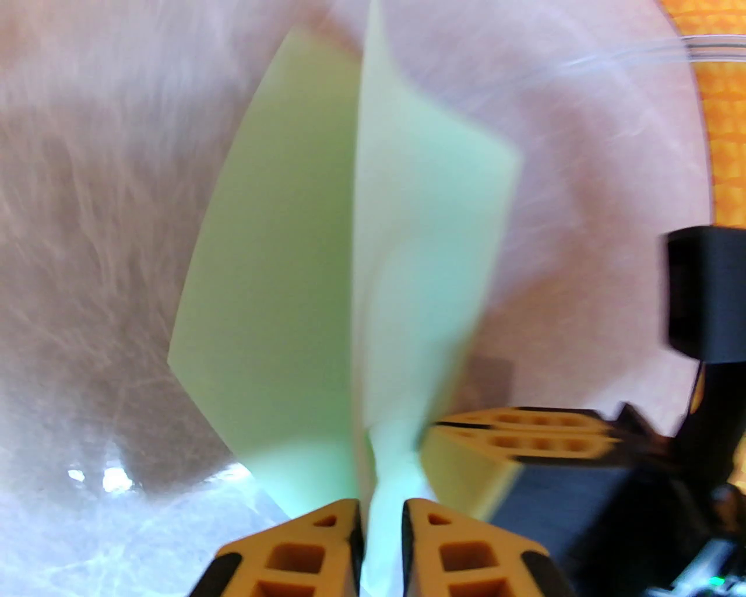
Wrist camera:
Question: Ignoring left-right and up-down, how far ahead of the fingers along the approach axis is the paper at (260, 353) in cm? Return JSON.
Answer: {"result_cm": 2.7}

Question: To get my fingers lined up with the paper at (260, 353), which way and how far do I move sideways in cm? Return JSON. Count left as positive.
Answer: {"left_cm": 2.3}

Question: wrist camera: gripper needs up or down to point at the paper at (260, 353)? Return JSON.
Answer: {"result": "up"}

